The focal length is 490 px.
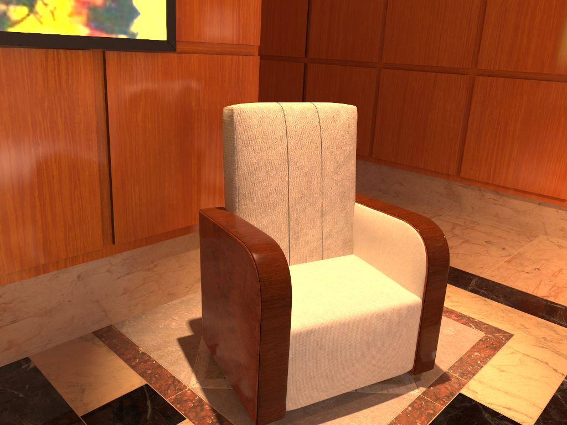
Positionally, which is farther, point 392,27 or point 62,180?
point 392,27

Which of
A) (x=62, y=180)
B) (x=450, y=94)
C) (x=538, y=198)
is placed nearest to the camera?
(x=62, y=180)

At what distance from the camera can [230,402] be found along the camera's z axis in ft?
5.47

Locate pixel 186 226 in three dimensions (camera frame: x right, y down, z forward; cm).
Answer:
(-44, 15, 221)

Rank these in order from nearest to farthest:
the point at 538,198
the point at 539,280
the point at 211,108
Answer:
1. the point at 211,108
2. the point at 539,280
3. the point at 538,198

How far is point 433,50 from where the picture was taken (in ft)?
12.2

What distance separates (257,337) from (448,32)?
9.87 ft

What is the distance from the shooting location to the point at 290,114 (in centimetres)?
181

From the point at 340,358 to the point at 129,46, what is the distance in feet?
4.25

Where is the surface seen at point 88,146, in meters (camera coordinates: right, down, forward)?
(-0.71, -0.17, 1.80)

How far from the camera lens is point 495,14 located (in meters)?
3.37

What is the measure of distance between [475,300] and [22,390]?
202 centimetres

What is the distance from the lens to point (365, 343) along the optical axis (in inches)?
63.4

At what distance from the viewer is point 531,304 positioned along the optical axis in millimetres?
2445

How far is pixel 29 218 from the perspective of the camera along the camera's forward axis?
67.0 inches

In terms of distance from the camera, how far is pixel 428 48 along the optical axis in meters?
3.75

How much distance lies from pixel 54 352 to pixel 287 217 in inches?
40.8

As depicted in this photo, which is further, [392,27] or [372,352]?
[392,27]

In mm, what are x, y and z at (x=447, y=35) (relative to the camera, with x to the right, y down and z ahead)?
(1213, -1167, 3626)

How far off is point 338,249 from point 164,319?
83cm

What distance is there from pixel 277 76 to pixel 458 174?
205 cm

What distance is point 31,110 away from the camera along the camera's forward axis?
1.62 meters

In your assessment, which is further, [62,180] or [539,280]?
[539,280]
